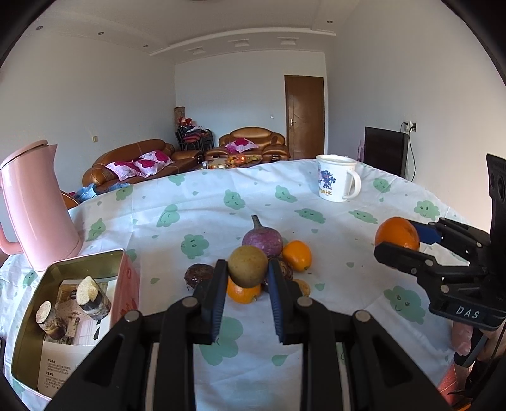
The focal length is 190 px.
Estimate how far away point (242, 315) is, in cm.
17.5
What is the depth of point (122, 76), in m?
2.102
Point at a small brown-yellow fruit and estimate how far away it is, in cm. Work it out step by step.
Pixel: (248, 261)
Endpoints: (248, 245), (248, 288)
Apparent size = 288 - 245 = 43 px
Physical size ≈ 2.6 cm
Distance from the camera = focal length × physical size / apparent size = 190 × 2.6 / 43 = 11.5 cm
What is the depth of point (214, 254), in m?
0.266
